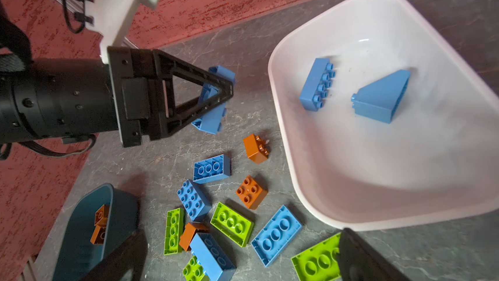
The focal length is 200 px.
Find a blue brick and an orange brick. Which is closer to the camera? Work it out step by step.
Blue brick: at (282, 227), depth ~ 24.3 cm
Orange brick: at (251, 193), depth ~ 27.2 cm
Comparison: 24.3 < 27.2
Answer: blue brick
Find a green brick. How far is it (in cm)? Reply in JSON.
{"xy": [315, 263], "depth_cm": 21.1}
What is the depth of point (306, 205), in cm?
18.4
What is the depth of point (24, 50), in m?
0.127
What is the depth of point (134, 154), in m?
0.513
